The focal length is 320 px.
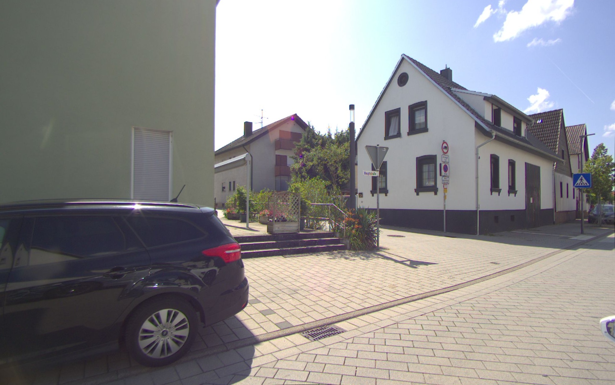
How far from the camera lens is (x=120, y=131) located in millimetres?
6449

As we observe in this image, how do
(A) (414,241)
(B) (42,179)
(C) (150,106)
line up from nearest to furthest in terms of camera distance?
(B) (42,179)
(C) (150,106)
(A) (414,241)

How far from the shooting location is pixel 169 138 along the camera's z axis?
711 centimetres

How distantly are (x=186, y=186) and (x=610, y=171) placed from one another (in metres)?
28.4

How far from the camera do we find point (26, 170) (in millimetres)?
5647

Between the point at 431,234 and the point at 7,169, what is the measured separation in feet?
44.2

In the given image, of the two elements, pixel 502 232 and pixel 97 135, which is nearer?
pixel 97 135

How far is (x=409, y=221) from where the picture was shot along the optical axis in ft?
56.7

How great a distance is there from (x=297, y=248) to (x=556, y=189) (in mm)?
26570

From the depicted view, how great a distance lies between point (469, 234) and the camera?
1384 cm

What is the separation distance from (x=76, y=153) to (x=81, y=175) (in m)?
0.41

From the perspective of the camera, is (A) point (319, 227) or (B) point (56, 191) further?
(A) point (319, 227)

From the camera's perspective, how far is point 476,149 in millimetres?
14926

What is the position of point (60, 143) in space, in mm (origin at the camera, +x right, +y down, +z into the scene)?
(-4659, -922, 5895)

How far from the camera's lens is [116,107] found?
6356 mm

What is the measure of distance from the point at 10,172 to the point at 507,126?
67.6 ft

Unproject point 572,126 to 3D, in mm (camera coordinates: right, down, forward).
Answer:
(32715, -8215, 39282)

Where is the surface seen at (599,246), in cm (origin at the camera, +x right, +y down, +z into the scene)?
(1006, 172, 1096)

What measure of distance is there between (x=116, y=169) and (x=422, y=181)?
14.6m

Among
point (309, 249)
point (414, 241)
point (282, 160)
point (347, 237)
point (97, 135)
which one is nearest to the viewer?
point (97, 135)

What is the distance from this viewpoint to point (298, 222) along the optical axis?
1072 centimetres

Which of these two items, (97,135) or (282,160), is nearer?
(97,135)

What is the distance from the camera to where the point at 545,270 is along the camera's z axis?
276 inches
